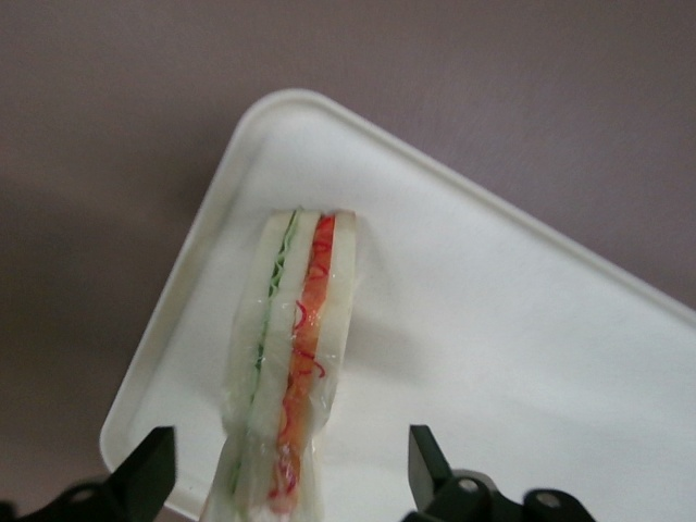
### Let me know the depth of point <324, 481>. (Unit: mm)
266 millimeters

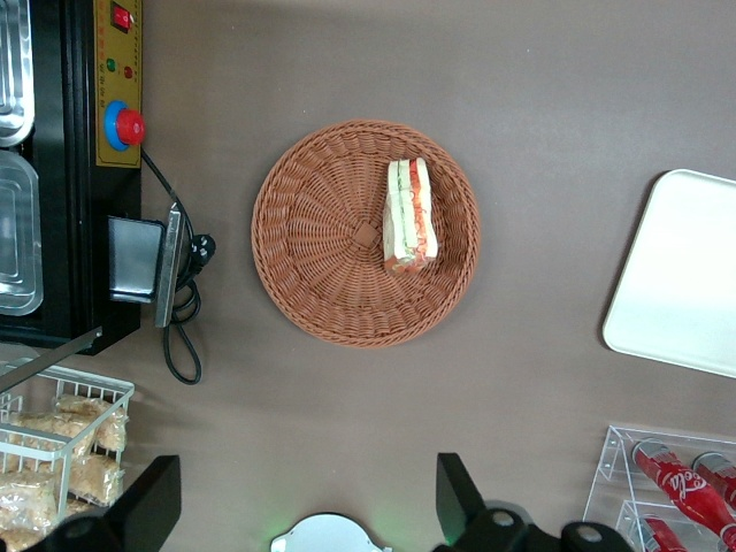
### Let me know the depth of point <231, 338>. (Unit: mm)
661 millimeters

